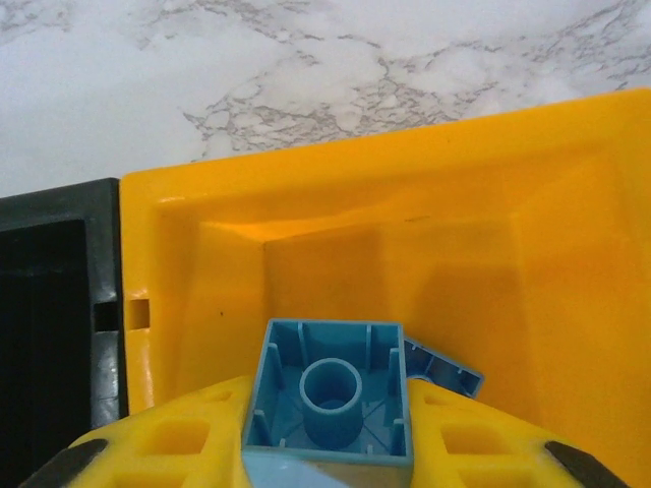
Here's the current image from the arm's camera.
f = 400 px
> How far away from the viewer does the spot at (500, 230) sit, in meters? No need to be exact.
0.15 m
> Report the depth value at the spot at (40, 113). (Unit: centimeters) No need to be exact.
21 cm
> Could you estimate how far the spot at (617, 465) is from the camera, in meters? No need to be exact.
0.09 m
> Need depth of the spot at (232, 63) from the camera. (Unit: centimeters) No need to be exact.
19 cm
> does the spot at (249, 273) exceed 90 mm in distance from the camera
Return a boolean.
true
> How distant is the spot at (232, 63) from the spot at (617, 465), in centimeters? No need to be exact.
20 cm
